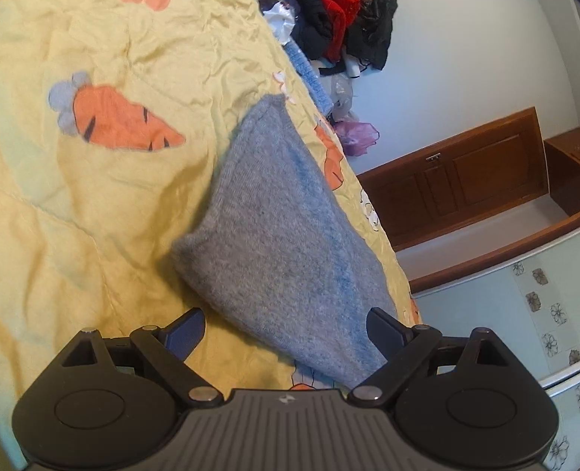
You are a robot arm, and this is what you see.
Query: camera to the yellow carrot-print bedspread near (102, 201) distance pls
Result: 11.4 centimetres
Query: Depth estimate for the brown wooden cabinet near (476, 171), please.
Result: 204.9 centimetres
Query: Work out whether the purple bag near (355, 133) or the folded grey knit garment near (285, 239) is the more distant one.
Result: the purple bag
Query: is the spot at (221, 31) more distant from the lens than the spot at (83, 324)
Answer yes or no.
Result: yes
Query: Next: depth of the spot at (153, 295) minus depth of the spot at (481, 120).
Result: -168.8 centimetres
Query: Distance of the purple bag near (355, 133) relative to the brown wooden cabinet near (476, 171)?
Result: 122.2 centimetres
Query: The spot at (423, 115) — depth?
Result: 195.0 centimetres
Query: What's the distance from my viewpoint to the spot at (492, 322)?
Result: 105.3 centimetres
